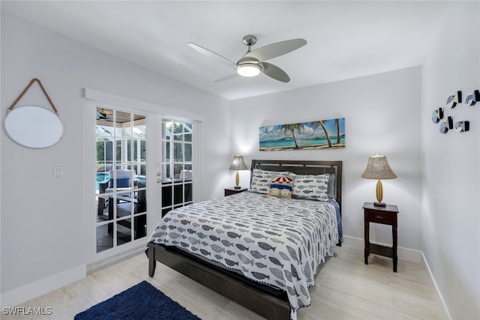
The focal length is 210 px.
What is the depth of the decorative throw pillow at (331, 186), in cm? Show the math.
Edges: (331, 173), (331, 198)
Real size ~ 38.3 cm
Size in the image = 198 - 173 = 25 px
Distance from the camera = focal length * real size / size in the image = 210 * 38.3 / 25 = 321.7 cm
